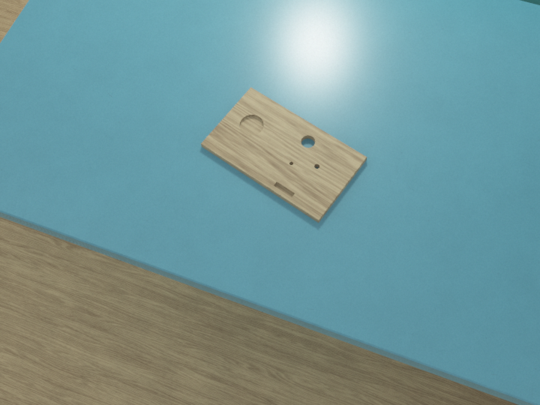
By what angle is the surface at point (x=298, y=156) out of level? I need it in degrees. 0°
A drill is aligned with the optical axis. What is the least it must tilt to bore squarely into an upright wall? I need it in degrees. 65°
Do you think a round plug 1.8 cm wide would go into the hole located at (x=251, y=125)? Yep
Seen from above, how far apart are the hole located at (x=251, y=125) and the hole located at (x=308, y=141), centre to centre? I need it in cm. 7.9 cm
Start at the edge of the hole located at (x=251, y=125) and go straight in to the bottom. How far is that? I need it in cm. 0.4 cm
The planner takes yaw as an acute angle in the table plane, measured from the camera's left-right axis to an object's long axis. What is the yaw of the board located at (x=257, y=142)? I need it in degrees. 37°
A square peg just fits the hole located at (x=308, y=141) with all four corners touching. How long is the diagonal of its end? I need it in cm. 1.9 cm
